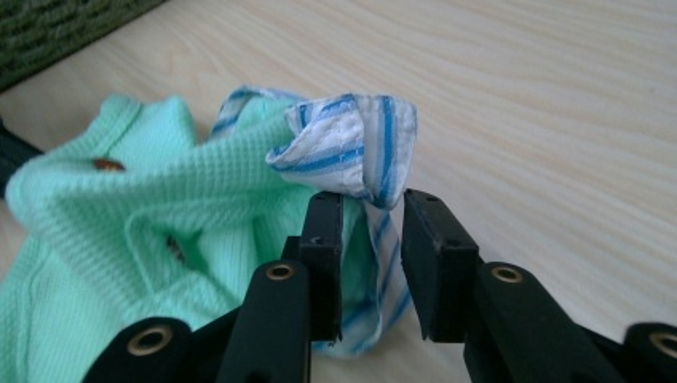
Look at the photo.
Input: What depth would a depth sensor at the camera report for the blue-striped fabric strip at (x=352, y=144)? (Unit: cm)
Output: 8.9 centimetres
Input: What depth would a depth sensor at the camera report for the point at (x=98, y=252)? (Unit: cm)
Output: 11.0 centimetres
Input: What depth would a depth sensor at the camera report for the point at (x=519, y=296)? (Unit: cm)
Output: 6.2 centimetres
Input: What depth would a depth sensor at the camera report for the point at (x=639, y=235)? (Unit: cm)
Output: 13.6 centimetres
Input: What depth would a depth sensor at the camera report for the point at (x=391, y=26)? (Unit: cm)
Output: 23.2 centimetres
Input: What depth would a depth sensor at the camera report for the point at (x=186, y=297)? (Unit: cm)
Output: 10.0 centimetres
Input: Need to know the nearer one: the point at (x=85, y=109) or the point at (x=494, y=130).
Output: The point at (x=494, y=130)
